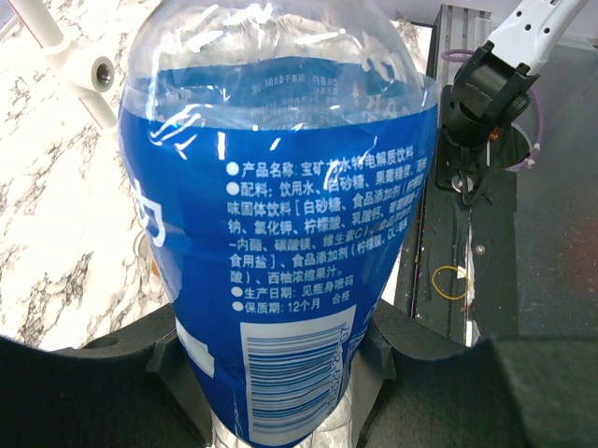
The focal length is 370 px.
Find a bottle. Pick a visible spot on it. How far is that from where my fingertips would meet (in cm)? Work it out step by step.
Where the fingertips would meet: pixel (285, 275), depth ≈ 14.9 cm
Bottle: pixel (277, 120), depth ≈ 5.4 cm
Ahead = object depth − fingertip depth = 5.4 − 14.9 = -9.5 cm
Right of the fingertips ≈ 0.3 cm
Down from the fingertips ≈ -3.5 cm
Total distance = √(ahead² + right² + down²) = √((-9.5)² + 0.3² + (-3.5)²) = 10.1 cm
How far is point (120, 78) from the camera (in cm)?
57.9
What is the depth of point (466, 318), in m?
0.435
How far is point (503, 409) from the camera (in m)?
0.033
